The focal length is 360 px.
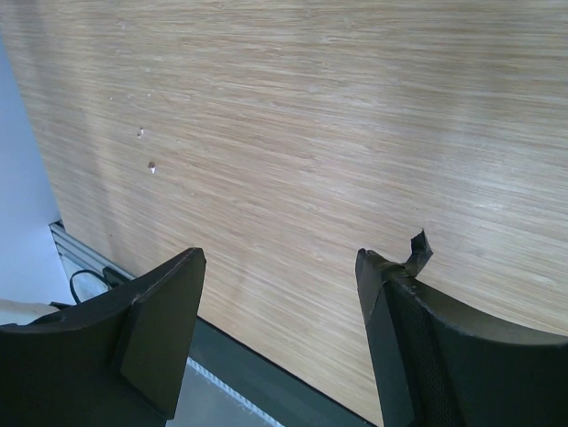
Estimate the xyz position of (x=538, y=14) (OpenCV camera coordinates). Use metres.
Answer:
(0.130, -0.102, 0.180)

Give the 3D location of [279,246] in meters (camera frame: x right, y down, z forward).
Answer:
(-0.005, 0.034, 0.366)

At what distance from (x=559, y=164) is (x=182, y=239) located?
401 millimetres

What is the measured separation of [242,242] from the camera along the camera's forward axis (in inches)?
15.68

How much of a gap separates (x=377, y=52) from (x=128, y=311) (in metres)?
0.222

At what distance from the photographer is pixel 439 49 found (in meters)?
0.212

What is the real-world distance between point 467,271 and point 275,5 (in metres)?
0.240

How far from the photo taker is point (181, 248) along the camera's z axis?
1.583 feet

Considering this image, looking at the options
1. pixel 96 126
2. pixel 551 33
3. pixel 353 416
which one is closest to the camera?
pixel 551 33

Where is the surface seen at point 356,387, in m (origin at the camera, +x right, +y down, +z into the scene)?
(0.077, 0.186, 0.383)

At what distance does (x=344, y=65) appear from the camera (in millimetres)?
251

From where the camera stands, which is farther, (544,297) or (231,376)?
(231,376)

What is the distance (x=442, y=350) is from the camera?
0.229 ft

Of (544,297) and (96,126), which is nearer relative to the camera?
(544,297)

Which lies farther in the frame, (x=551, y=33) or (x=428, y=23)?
(x=428, y=23)

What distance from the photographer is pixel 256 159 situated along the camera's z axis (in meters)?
0.336

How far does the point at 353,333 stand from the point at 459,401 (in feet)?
0.987

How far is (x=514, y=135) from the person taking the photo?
0.208 metres

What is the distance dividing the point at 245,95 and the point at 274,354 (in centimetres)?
31.3

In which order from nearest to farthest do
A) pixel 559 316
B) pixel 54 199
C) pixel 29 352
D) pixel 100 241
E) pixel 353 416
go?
1. pixel 29 352
2. pixel 559 316
3. pixel 353 416
4. pixel 100 241
5. pixel 54 199

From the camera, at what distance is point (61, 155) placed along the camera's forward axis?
59.5 cm

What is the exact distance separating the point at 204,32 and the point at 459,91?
0.219 metres

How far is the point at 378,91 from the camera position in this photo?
0.801 feet
